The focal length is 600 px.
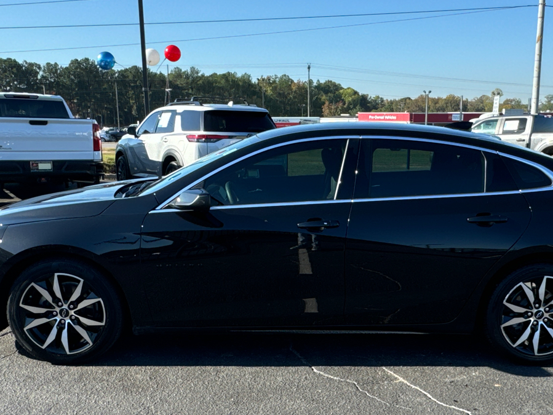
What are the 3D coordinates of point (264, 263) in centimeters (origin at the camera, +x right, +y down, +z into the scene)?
(-7, 37, 394)

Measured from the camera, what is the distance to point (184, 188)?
13.5 ft

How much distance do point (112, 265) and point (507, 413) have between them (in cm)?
265

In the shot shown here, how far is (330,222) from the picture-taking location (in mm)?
3944

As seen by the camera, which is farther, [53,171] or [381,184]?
[53,171]

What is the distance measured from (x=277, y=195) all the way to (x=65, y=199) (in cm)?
159

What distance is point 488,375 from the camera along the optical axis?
386cm

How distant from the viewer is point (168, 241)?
399cm

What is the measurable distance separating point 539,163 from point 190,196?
7.99ft

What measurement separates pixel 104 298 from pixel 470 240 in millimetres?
2478

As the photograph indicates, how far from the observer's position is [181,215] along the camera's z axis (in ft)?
13.2

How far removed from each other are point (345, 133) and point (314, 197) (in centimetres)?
51

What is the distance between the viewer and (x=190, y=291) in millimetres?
3994

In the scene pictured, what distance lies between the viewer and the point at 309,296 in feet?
13.0

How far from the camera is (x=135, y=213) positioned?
407cm

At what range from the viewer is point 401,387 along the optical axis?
3703 mm

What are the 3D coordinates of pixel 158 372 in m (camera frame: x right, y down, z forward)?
(-0.78, 1.11, 4.00)

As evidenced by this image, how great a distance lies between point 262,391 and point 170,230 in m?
1.21

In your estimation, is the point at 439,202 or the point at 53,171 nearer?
the point at 439,202

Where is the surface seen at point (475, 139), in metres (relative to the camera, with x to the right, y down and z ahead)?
(1.41, -0.48, 4.16)

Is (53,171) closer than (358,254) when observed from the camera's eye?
No
